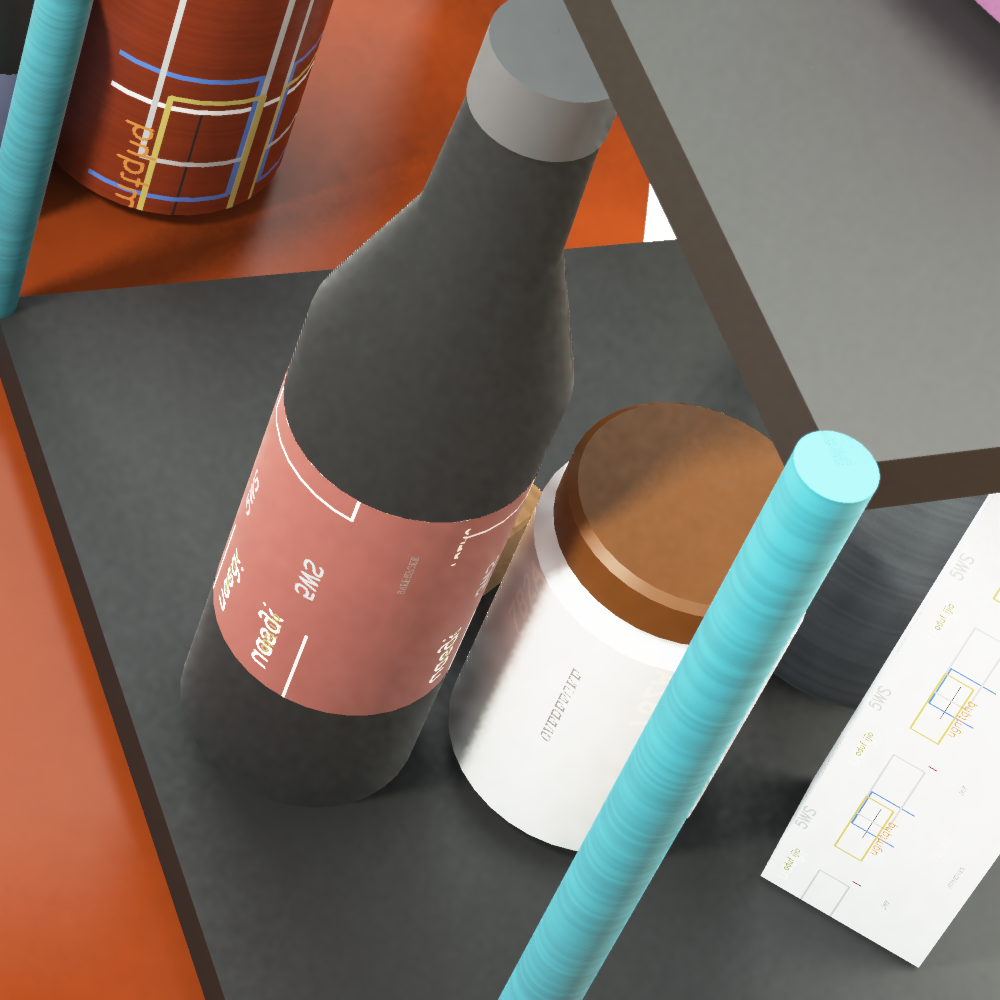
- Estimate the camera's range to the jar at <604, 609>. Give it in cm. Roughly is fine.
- The jar at <604, 609> sits about 78 cm away.
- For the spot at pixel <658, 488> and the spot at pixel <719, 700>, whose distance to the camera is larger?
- The farther one is the spot at pixel <658, 488>.
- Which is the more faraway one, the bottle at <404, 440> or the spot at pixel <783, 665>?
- Probably the spot at pixel <783, 665>.
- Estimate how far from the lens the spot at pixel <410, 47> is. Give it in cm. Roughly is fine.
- Approximately 103 cm.
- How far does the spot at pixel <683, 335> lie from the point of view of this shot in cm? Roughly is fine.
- Around 96 cm.
